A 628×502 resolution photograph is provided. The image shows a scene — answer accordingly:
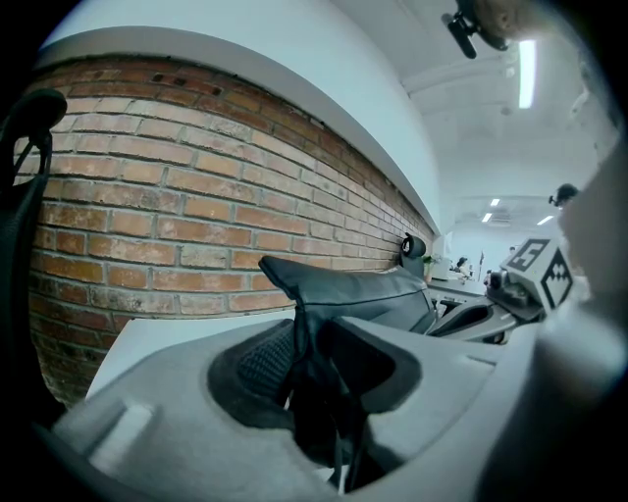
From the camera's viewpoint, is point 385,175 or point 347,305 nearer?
point 347,305

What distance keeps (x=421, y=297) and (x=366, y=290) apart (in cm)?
12.4

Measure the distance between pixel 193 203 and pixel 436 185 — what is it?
2.36m

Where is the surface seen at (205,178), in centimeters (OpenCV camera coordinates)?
(-25.8, -16.8, 28.9)

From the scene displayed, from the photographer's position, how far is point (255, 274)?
0.39m

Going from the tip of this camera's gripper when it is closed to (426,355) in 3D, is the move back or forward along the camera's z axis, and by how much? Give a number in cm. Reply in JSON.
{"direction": "back", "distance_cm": 6.7}

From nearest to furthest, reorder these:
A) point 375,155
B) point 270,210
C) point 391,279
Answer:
point 391,279 → point 270,210 → point 375,155

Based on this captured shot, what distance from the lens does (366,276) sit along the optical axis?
16.3cm

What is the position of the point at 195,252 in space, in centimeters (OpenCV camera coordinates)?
(-27.5, 0.8, 29.3)

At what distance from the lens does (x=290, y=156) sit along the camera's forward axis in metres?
0.43

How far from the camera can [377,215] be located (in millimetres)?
782

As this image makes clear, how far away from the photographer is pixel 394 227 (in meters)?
0.95

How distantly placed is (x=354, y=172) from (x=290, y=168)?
0.35m

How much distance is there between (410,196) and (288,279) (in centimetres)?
118.1

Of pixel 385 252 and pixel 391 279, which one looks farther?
pixel 385 252

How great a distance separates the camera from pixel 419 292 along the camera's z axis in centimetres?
19.4

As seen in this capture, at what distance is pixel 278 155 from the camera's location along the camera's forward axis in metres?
0.40

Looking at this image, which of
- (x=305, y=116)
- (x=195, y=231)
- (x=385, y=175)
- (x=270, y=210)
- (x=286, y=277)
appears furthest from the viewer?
(x=385, y=175)

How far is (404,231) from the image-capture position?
1095 millimetres

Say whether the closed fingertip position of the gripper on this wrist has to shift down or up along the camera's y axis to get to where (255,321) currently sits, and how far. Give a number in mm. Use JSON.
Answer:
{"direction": "down", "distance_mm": 152}

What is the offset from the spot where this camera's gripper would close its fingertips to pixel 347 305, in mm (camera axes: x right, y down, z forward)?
(21, -5, 10)

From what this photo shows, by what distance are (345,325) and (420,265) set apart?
4.304 ft

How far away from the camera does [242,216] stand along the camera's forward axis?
1.173 ft

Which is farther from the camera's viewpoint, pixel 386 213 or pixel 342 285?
pixel 386 213

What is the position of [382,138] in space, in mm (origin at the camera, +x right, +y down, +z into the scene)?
(297, -480, 521)

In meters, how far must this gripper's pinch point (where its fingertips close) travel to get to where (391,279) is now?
0.12

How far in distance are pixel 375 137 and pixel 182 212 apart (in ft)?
2.27
